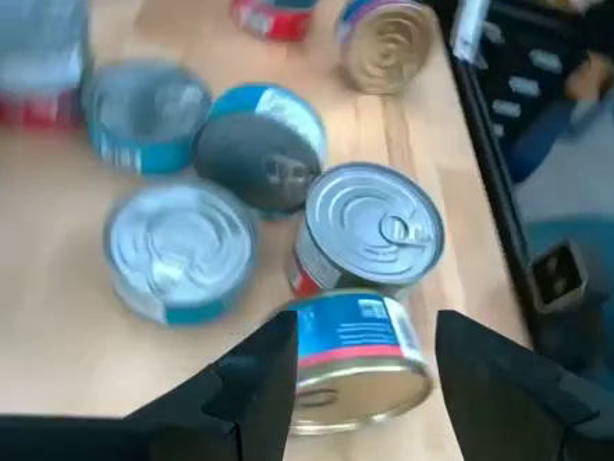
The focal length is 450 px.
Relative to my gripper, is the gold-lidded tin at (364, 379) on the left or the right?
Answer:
That's right.
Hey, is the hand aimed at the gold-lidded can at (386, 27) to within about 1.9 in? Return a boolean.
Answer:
False
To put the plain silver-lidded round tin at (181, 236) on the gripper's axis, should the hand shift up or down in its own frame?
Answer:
You'd move down.
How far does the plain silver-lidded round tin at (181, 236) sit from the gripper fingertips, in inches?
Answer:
It's 7.0 in.
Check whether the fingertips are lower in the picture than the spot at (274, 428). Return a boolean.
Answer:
False.
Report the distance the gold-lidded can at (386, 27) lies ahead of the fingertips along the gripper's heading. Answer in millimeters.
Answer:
337 mm from the fingertips.
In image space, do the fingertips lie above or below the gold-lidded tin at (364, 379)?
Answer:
The fingertips appear above the gold-lidded tin at (364, 379) in the image.
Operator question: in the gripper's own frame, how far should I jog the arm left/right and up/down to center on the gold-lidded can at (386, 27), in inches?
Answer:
Move 2.0 in right and 4.2 in up.
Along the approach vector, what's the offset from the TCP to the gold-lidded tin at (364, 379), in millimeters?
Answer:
I'd say 70 mm.
